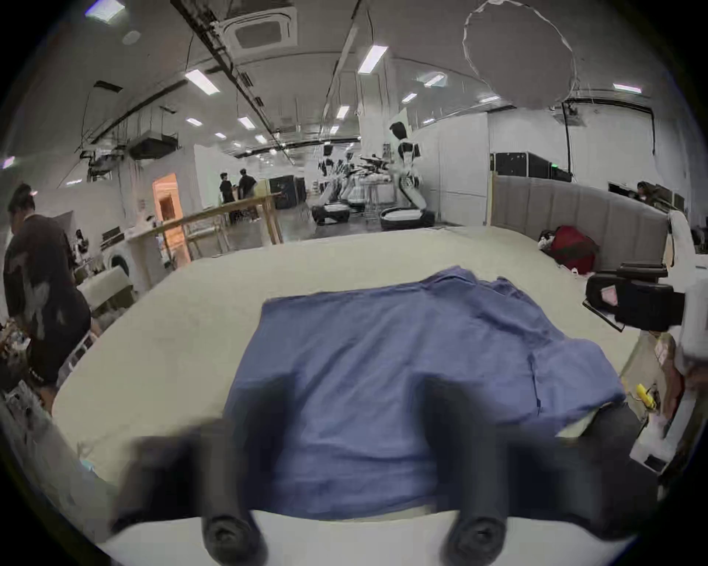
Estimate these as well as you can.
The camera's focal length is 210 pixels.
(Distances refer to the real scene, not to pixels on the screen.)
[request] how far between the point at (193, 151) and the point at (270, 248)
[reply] 6.66 m.
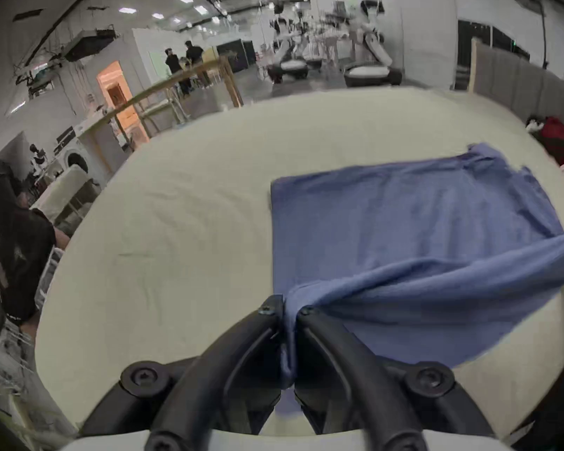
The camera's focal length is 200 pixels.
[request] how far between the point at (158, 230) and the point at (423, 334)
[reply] 0.45 m.
